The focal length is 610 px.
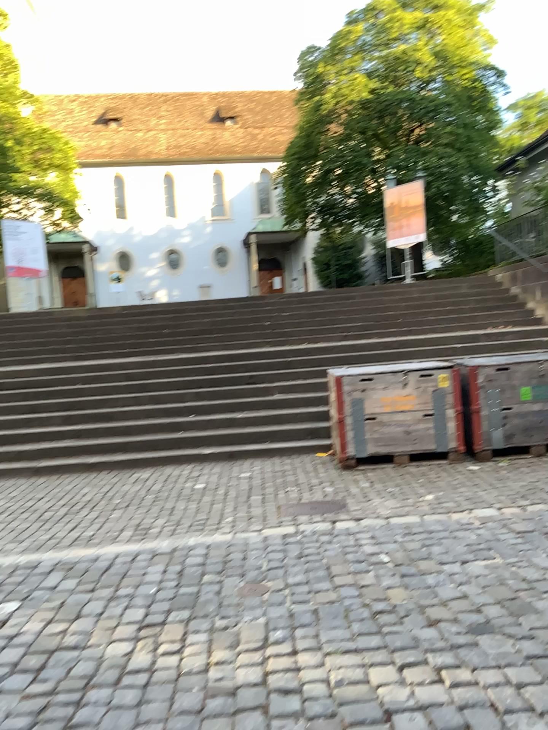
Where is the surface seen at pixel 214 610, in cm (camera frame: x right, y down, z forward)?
(-31, 134, 321)

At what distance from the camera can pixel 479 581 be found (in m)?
3.27

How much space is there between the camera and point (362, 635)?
2.78m

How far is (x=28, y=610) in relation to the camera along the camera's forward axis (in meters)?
3.37

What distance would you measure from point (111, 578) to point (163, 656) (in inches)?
45.8

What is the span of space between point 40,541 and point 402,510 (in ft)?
9.07

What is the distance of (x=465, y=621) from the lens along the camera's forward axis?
2.82m

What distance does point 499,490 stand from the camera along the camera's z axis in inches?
192

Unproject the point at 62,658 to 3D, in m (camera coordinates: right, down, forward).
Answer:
(-0.97, 1.39, 2.80)

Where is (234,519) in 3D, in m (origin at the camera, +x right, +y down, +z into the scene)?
(-0.31, 1.31, 4.89)

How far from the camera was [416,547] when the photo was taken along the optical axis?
3.88 metres

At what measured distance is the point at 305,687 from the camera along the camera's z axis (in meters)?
2.36

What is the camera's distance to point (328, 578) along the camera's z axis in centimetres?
353

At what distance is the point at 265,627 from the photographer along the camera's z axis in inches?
116
